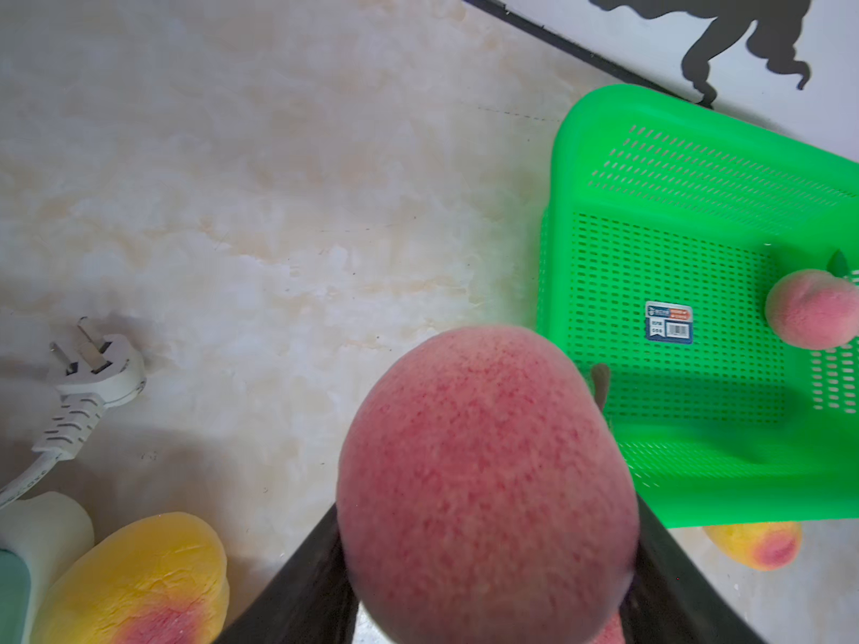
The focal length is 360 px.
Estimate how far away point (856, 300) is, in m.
0.308
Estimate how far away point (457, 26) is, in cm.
31.8
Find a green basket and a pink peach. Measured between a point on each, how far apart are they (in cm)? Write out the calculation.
Green basket: pixel (759, 430), depth ≈ 35.2 cm
Pink peach: pixel (487, 495), depth ≈ 6.2 cm
Offset in the image plane ≈ 28.2 cm
Depth offset = 35.2 - 6.2 = 29.0 cm
Distance = √(offset in the image plane² + depth offset²) = √(28.2² + 29.0²) = 40.5 cm
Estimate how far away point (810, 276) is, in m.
0.330
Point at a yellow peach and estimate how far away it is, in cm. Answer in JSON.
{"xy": [763, 546], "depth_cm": 26.8}
